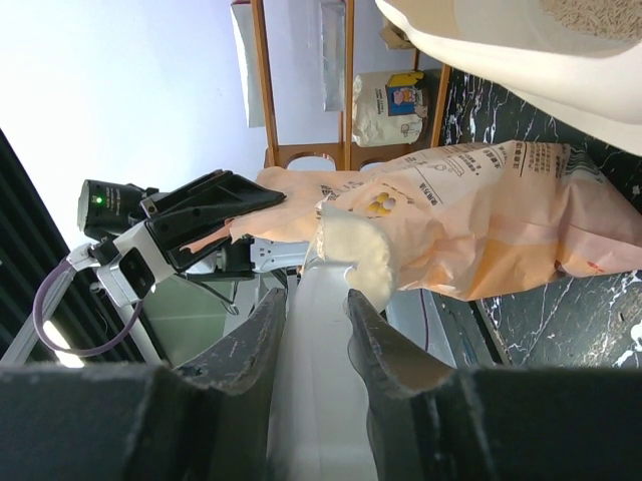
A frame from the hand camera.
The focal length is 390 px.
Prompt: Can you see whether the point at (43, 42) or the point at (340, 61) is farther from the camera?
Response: point at (43, 42)

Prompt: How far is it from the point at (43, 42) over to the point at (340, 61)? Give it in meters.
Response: 0.600

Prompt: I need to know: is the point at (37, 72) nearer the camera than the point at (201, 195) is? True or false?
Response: False.

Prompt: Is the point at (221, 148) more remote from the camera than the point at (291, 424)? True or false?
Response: True.

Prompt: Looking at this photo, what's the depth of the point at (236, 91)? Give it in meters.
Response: 0.835

